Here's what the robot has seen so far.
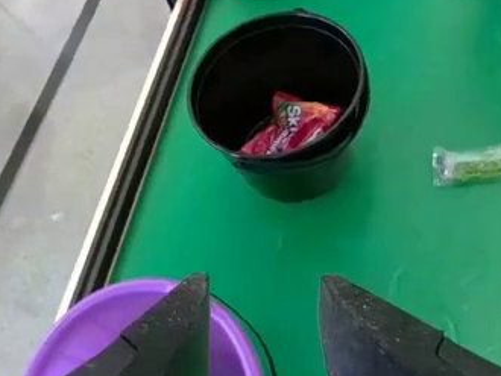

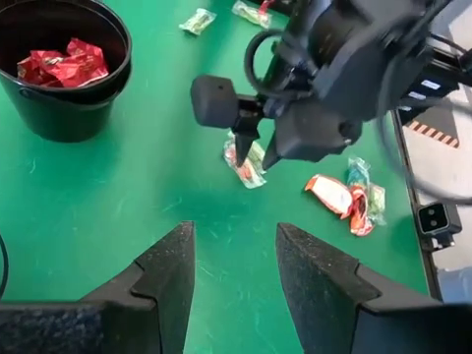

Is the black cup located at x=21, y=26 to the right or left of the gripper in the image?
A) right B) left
B)
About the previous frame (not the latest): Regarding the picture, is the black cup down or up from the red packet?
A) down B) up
B)
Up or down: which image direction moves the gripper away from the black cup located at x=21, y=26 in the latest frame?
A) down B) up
A)
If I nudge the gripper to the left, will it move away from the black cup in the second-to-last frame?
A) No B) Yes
B)
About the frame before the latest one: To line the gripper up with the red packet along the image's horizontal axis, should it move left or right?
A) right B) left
A)
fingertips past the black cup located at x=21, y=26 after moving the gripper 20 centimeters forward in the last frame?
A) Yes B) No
B)
